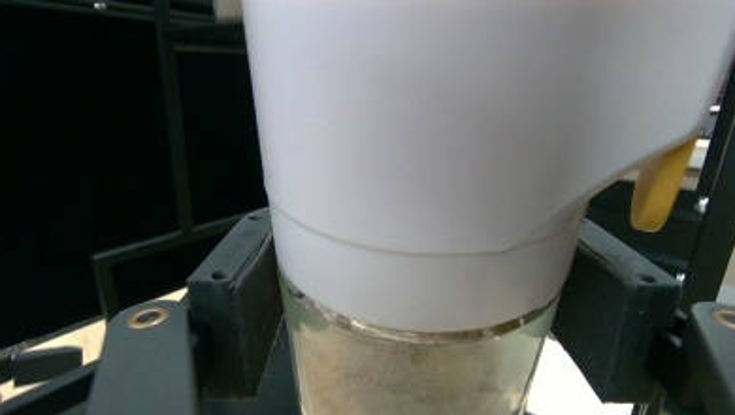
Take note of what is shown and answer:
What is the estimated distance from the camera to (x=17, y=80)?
34.20 inches

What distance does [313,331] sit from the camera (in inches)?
2.91

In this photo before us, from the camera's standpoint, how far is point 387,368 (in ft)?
0.23

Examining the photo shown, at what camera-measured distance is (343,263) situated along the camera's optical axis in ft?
0.20

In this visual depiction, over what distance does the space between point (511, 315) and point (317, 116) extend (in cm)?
4.3

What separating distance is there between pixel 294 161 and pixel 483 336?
0.04 m

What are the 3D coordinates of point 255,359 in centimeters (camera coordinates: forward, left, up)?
(8.0, 2.2, -2.9)

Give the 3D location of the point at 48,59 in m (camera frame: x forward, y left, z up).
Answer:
(0.905, 0.705, 0.327)

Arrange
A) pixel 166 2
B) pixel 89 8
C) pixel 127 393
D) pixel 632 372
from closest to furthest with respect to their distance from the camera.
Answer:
pixel 127 393
pixel 632 372
pixel 166 2
pixel 89 8

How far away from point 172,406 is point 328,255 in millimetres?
28

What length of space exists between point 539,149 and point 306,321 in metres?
0.05

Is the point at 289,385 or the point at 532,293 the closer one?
the point at 532,293

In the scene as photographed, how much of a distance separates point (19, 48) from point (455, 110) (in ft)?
3.77

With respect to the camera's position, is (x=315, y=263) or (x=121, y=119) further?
(x=121, y=119)

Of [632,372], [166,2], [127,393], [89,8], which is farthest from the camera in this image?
[89,8]

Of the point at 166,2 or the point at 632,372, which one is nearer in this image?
the point at 632,372

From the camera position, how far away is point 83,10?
3.104 ft

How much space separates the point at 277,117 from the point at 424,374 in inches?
1.86

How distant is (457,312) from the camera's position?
0.06 metres

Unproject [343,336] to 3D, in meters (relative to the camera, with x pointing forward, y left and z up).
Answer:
(0.069, 0.004, -0.022)

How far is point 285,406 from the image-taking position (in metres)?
0.33

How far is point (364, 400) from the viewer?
74mm

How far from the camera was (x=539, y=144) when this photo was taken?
0.05m
